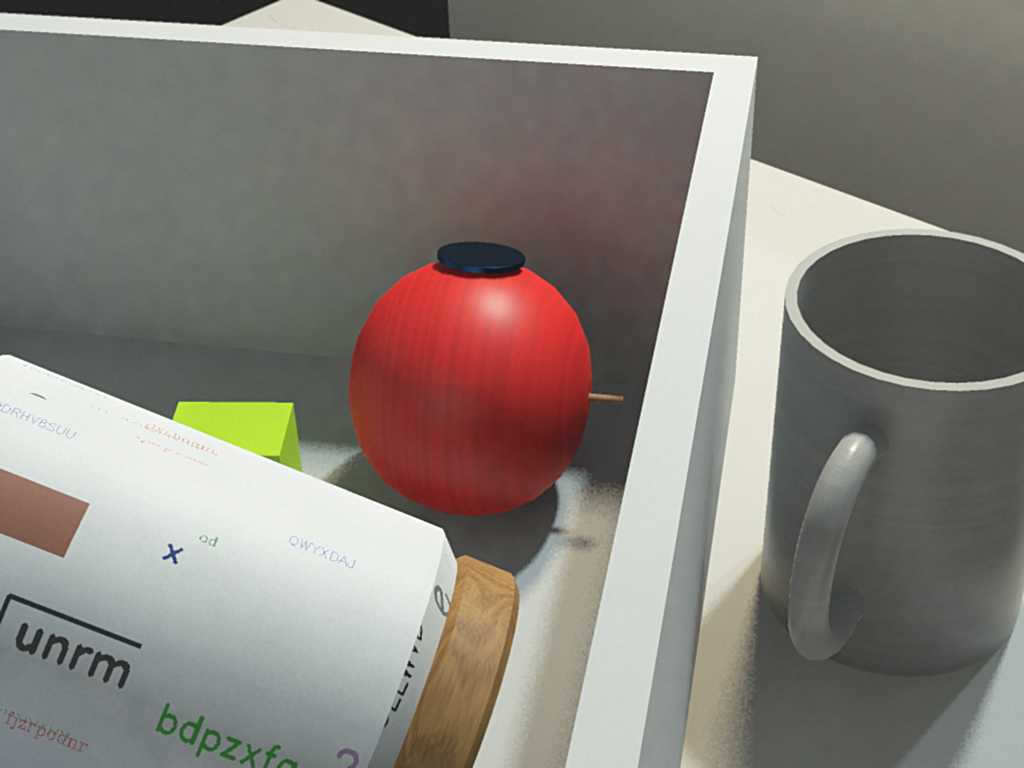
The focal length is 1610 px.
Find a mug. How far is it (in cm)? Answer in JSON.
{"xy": [912, 445], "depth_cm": 39.3}
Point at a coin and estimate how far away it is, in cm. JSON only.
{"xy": [481, 257], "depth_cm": 46.8}
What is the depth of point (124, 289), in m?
0.56
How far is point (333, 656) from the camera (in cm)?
31.3
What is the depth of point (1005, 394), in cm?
38.4
